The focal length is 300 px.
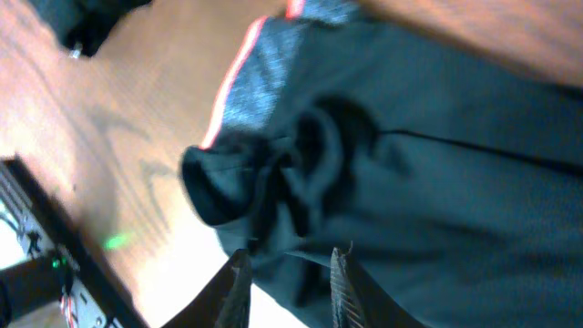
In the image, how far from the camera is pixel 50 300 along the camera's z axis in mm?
362

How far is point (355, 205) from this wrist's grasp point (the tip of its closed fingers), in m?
0.113

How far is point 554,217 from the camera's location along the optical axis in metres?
0.158

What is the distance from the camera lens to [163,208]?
0.319 m

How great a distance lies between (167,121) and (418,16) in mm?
243

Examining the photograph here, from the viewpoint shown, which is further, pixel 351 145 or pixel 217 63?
pixel 217 63

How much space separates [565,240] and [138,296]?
405mm

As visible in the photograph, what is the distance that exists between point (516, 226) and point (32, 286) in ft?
1.589

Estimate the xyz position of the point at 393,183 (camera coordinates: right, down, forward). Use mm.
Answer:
(68, 14, 192)

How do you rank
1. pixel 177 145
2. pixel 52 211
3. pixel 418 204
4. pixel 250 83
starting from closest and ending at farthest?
1. pixel 418 204
2. pixel 250 83
3. pixel 177 145
4. pixel 52 211

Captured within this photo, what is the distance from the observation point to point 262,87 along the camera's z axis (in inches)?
8.15

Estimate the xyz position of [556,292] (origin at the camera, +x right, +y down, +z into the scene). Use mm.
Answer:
(146, 71, 161)

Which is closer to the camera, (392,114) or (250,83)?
(392,114)

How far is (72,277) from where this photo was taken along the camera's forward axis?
0.365 metres

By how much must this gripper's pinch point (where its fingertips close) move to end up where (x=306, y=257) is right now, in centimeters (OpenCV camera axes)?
(1.2, 2.8, 10.1)

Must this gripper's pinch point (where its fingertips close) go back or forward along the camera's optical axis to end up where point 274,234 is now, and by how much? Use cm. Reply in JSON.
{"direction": "forward", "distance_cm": 10.6}

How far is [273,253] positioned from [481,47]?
0.186m

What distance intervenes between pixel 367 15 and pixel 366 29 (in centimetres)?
1.4

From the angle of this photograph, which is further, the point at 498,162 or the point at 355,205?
the point at 355,205

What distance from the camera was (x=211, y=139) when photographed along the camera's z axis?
0.741 feet

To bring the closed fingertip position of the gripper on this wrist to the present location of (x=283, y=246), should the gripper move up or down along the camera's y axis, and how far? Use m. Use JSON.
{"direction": "down", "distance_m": 0.021}

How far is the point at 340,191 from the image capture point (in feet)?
0.648

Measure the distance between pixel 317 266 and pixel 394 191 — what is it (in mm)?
72

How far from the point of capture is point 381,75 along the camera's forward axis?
0.614 ft

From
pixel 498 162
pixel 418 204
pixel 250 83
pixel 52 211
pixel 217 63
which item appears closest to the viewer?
pixel 498 162

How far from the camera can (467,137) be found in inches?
6.81

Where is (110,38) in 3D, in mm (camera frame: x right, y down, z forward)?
(-197, -138, 325)
